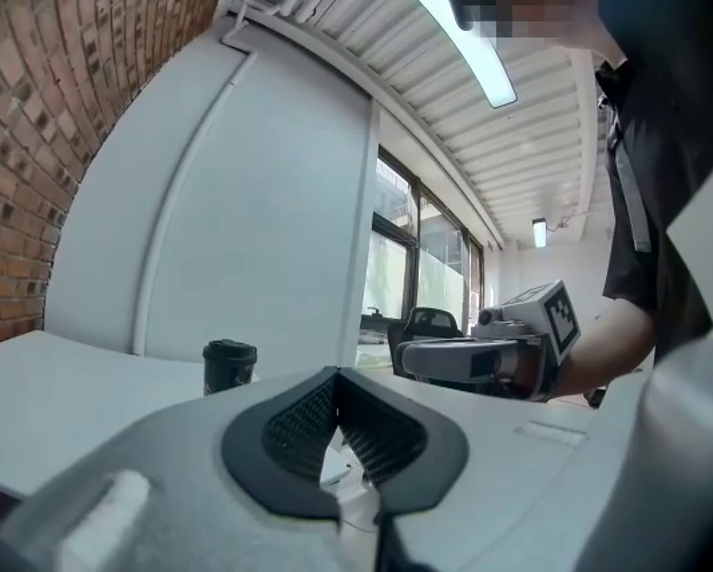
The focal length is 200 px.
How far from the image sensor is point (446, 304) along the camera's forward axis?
2684 mm

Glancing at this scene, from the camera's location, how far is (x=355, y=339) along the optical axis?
108.1 centimetres

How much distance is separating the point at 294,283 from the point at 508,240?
495.6cm

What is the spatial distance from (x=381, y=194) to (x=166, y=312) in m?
1.820

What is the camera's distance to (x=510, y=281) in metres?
3.826

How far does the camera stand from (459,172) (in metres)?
2.124

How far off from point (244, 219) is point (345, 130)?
917mm

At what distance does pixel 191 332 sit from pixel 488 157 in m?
3.121

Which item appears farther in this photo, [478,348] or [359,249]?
[359,249]

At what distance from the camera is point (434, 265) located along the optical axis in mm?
2437

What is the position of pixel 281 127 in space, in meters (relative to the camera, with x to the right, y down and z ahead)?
(-0.364, -0.801, 0.799)

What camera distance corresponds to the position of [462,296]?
3.114 metres

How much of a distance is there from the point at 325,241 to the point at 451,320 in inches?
35.84

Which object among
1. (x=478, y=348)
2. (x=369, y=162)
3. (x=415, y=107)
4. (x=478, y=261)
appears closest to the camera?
(x=478, y=348)

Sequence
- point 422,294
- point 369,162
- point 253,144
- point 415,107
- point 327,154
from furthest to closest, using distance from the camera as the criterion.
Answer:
1. point 422,294
2. point 415,107
3. point 369,162
4. point 327,154
5. point 253,144

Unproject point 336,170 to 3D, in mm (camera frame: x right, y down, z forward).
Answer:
(-104, -655, 1034)

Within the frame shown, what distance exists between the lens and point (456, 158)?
2098 millimetres

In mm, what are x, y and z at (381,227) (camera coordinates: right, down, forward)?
(222, -500, 1673)

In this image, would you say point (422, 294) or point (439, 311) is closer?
point (439, 311)

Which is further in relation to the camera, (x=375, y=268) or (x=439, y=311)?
(x=375, y=268)

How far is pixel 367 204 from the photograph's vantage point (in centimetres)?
116.9

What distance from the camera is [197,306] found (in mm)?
602

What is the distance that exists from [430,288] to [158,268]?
242.5 centimetres
